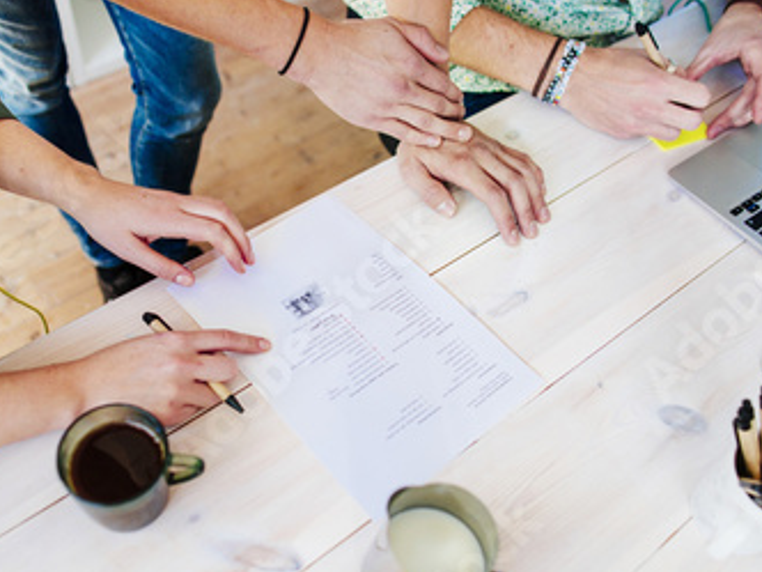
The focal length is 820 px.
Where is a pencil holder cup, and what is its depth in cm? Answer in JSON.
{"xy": [735, 515], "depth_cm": 67.5}
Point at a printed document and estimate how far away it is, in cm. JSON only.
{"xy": [363, 350], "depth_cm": 80.2}
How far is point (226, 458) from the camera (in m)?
0.730
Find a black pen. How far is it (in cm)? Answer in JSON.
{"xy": [212, 384], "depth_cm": 75.8}
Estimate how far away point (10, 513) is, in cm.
69.0
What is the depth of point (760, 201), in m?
0.948
